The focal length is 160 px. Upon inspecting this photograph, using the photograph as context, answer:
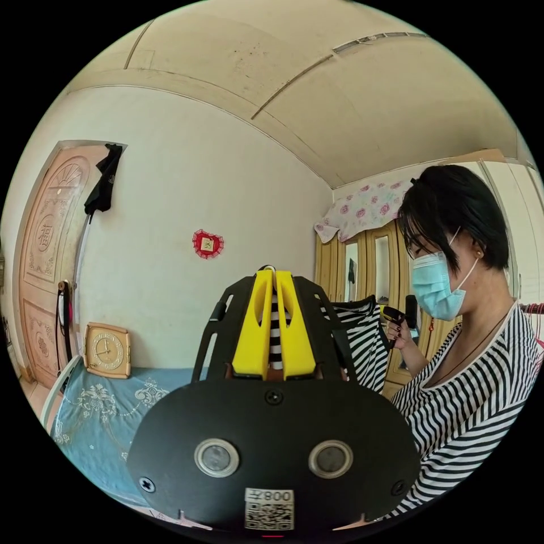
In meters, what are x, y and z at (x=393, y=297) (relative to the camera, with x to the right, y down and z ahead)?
(1.479, 0.250, 1.657)

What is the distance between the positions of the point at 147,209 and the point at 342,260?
99.55 inches

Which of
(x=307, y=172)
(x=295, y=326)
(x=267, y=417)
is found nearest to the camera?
(x=267, y=417)

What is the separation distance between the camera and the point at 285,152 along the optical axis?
89.11 inches

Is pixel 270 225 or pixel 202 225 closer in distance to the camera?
pixel 202 225

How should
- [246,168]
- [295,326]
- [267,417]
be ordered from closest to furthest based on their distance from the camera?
1. [267,417]
2. [295,326]
3. [246,168]

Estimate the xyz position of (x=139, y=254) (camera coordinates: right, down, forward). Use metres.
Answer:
(-1.244, -0.210, 1.149)

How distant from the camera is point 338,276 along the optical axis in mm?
2299

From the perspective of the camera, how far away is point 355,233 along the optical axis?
2.008 metres

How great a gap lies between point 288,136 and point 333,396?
9.904ft

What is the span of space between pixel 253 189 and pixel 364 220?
155.3cm

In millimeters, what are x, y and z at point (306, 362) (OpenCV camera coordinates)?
(14, 37, 64)

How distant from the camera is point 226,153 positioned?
163.1 centimetres

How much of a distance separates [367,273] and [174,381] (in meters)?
2.528

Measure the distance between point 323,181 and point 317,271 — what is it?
1961 mm

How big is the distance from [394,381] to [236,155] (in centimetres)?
354.6

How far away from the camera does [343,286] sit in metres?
2.235

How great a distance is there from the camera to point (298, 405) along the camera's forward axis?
0.147ft

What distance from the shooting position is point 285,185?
2248 millimetres

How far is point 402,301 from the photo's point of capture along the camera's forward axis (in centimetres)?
155.5

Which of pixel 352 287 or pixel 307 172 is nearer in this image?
pixel 352 287

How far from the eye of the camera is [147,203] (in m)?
1.157

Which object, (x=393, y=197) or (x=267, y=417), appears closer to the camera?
(x=267, y=417)
